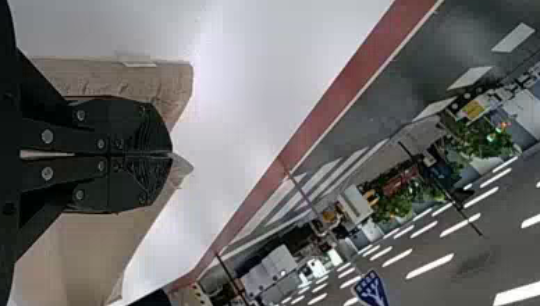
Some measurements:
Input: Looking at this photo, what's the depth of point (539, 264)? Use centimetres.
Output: Maybe 371.1 cm.
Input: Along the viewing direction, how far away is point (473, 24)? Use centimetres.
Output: Depth: 348.4 cm.
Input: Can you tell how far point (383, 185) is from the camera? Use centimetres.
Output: Close to 1186.1 cm.
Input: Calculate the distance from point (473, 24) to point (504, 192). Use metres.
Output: About 6.800 m apart.
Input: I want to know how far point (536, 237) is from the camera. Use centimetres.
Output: 447.9 cm.
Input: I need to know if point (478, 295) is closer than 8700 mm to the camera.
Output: Yes
